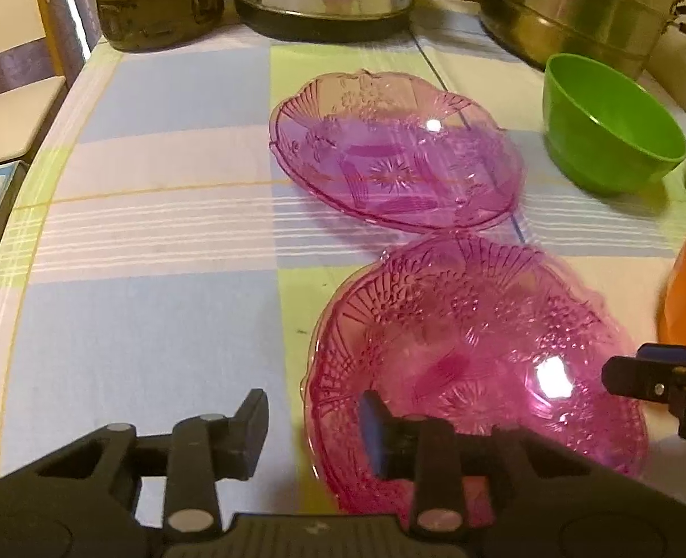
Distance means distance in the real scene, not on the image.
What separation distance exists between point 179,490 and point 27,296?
249mm

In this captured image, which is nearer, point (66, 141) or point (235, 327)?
point (235, 327)

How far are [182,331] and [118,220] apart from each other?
0.349 feet

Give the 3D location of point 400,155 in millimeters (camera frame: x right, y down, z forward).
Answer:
(48, -101, 334)

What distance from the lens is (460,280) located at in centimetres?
23.2

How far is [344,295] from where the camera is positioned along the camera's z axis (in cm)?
20.0

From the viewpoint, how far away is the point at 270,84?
374 millimetres

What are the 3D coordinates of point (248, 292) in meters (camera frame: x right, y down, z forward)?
(-0.057, 0.008, 0.250)

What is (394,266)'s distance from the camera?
0.219m

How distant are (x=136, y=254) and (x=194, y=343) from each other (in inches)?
3.13

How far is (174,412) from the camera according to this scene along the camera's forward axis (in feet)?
0.671

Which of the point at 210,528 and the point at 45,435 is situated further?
the point at 45,435

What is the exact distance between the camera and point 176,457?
0.077 metres

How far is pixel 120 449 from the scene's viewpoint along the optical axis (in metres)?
0.076

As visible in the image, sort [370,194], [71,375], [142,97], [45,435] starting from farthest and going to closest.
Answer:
[142,97] > [370,194] > [71,375] > [45,435]

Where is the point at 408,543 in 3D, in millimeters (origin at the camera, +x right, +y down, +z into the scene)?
(10, 39, 54)

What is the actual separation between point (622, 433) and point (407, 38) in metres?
0.474

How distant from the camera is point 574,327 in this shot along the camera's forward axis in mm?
217

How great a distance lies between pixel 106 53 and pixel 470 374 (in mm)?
518

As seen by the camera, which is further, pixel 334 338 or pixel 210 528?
pixel 334 338

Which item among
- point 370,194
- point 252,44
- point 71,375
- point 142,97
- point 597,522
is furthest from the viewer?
point 252,44

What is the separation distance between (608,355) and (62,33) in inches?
62.36

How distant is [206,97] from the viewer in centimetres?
35.7
